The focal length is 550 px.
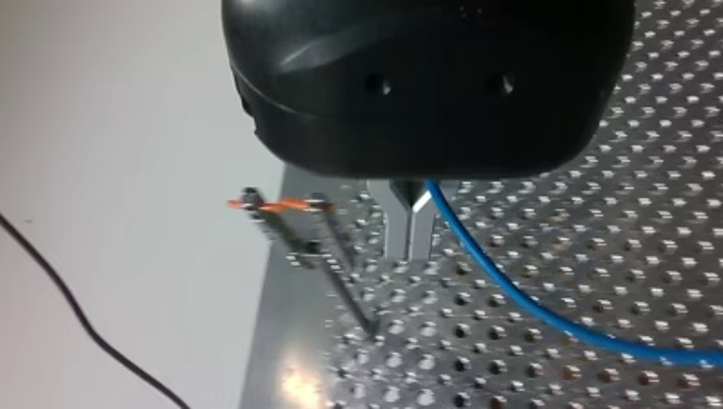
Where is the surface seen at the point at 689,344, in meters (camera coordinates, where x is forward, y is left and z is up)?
(0.304, -0.182, -0.078)

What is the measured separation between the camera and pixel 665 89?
1.260 ft

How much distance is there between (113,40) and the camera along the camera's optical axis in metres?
0.537

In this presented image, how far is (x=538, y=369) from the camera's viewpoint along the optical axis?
1.031 feet

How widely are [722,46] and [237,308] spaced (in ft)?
1.294

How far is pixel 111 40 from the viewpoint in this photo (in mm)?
537

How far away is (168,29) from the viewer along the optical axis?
0.529m

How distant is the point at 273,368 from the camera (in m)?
0.341

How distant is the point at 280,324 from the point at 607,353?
19.6 cm

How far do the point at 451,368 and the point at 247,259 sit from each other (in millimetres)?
172

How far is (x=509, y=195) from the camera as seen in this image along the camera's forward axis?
1.206 feet

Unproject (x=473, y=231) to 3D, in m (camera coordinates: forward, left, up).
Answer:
(0.359, -0.073, -0.018)

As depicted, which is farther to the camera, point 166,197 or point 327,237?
point 166,197

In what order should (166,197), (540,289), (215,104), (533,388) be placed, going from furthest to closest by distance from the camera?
(215,104), (166,197), (540,289), (533,388)

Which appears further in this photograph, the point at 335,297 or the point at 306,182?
the point at 306,182

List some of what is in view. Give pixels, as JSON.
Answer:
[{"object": "blue cable", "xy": [524, 300]}]

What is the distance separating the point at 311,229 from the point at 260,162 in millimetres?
80

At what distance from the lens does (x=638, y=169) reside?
35.9 centimetres
